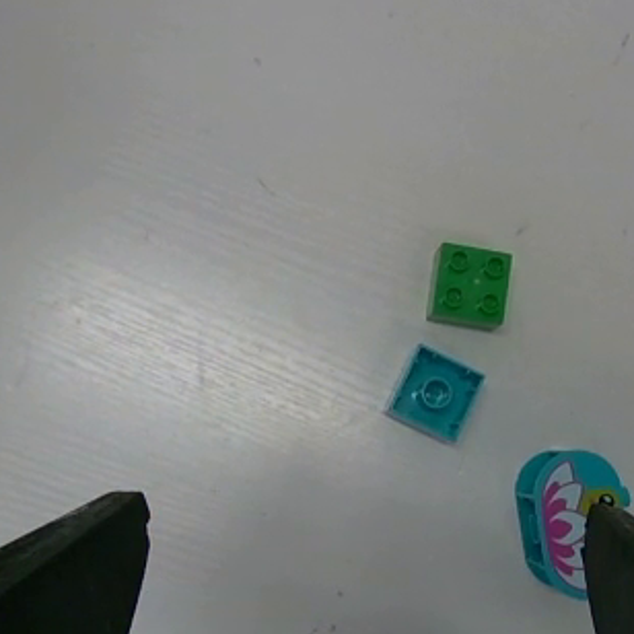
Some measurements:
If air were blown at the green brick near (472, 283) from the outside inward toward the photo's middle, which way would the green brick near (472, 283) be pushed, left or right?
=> left
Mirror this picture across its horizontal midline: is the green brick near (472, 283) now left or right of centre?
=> right
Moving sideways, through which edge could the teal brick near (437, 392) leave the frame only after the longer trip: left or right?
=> left
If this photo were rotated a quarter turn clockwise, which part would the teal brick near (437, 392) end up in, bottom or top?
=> bottom
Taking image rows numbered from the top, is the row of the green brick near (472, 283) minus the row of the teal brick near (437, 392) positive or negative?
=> negative
